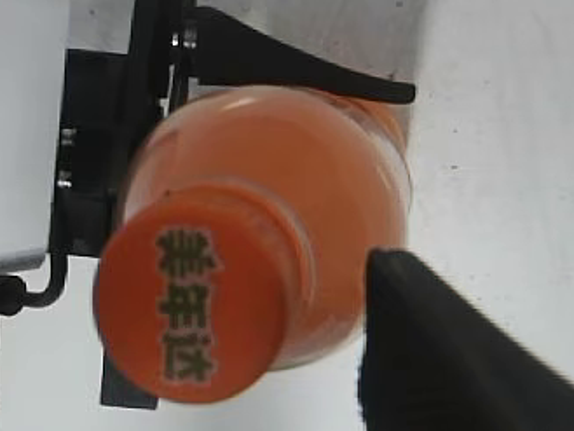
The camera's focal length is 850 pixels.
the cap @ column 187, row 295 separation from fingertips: 4 mm
